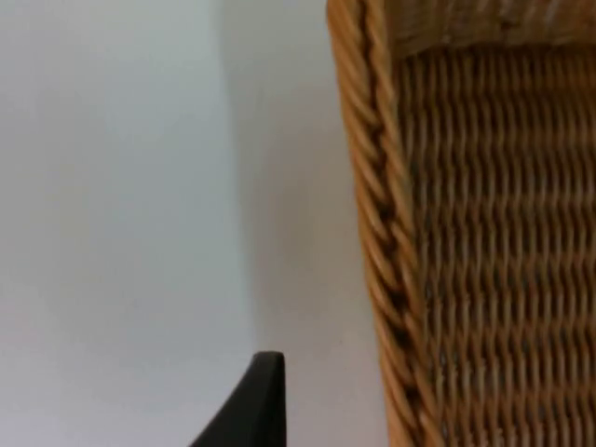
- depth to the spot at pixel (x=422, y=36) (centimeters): 21.0
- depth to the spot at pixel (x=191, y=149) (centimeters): 20.8
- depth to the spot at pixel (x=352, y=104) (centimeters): 16.1
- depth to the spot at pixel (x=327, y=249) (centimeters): 21.4
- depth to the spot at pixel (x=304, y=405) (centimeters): 20.5
